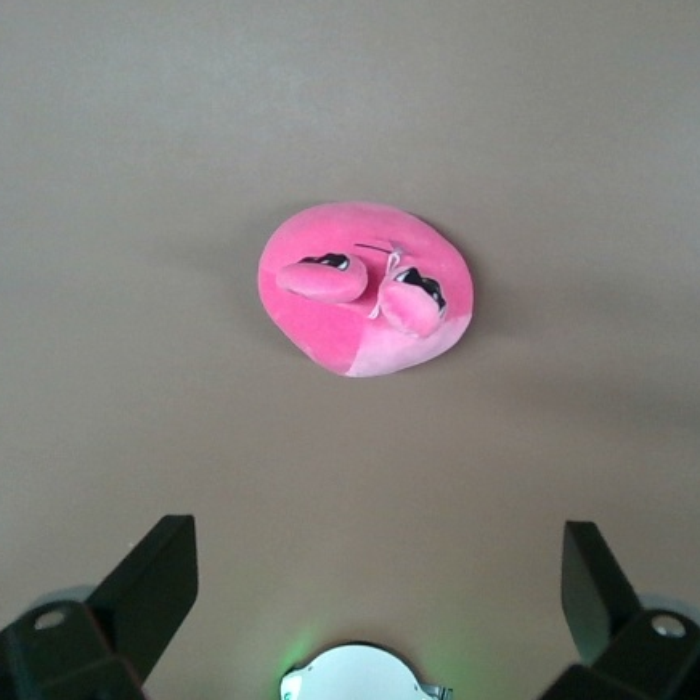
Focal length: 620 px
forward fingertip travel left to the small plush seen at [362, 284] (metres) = 0.27
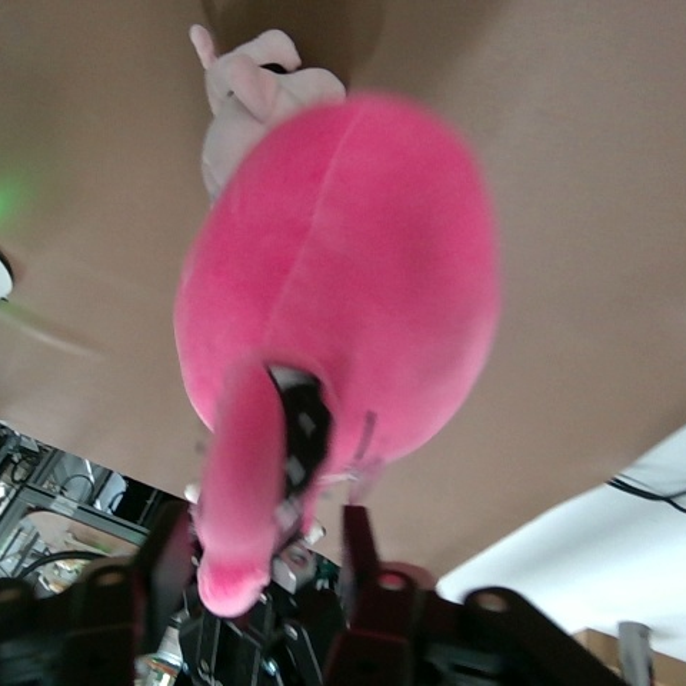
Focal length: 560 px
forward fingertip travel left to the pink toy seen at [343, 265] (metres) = 0.08
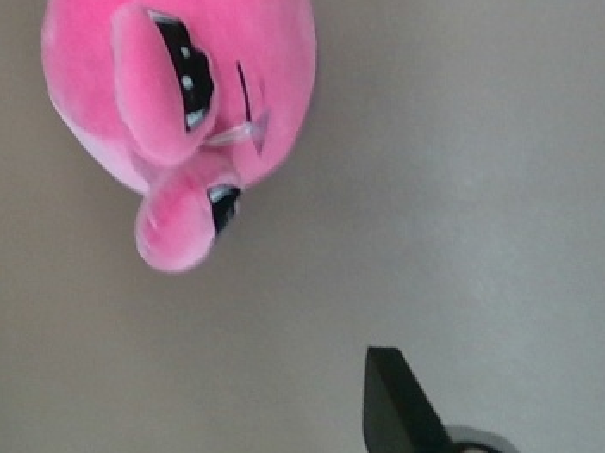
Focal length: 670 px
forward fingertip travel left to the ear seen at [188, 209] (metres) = 0.12
